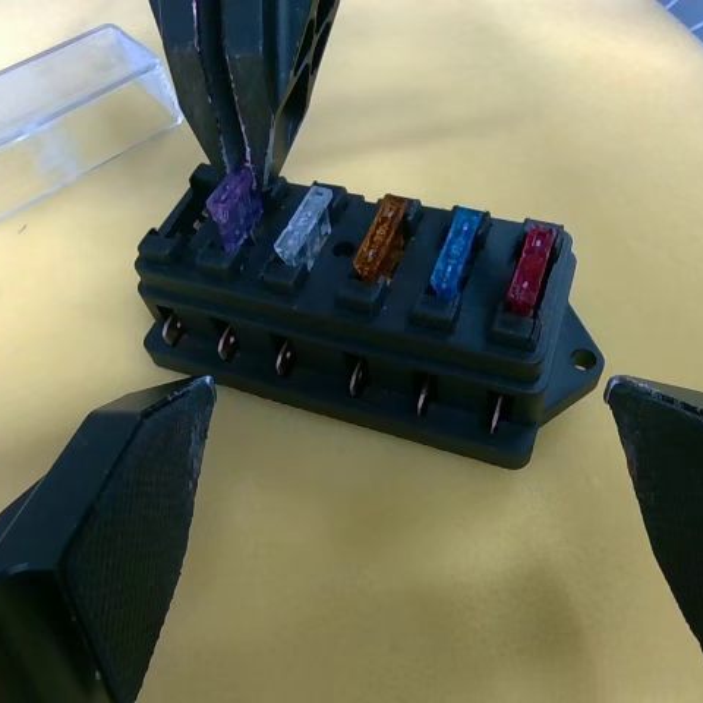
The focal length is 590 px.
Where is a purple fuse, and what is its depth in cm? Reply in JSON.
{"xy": [235, 205], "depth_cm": 12.6}
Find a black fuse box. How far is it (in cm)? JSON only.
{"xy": [463, 377], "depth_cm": 11.6}
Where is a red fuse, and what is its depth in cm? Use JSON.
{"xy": [525, 289], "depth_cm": 11.3}
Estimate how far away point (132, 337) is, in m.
0.155
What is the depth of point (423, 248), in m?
0.129
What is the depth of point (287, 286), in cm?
12.2
